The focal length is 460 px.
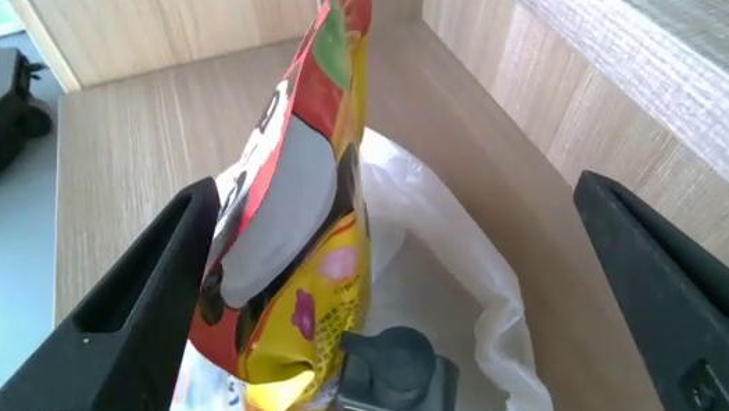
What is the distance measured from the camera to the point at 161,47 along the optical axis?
56.1 centimetres

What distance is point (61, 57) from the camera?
531mm

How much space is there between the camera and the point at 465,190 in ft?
1.453

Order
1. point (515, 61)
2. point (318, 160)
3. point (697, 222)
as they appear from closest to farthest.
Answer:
1. point (318, 160)
2. point (697, 222)
3. point (515, 61)

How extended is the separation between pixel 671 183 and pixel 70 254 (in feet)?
1.620

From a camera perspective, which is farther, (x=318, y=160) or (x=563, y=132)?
(x=563, y=132)

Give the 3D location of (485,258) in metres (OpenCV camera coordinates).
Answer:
(0.097, 0.043, 0.364)

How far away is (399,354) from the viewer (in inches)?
8.99

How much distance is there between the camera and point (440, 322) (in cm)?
35.6

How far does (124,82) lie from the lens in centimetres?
55.4

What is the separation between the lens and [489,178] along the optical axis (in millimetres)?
453

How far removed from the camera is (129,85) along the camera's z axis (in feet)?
1.802

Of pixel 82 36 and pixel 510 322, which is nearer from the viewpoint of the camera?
pixel 510 322

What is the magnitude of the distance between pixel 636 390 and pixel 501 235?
0.156 m

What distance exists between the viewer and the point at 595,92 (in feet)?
1.241

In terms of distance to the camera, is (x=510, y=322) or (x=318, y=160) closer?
(x=318, y=160)

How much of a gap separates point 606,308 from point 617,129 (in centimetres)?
14.6

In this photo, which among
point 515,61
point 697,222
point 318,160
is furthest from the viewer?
point 515,61

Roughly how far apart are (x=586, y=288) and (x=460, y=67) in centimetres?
30.8

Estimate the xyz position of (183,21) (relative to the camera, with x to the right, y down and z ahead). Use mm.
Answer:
(-219, -223, 548)

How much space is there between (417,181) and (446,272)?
9.0 cm

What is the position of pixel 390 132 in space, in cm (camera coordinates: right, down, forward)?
(2.8, -7.8, 48.9)

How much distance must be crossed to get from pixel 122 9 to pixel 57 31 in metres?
0.077
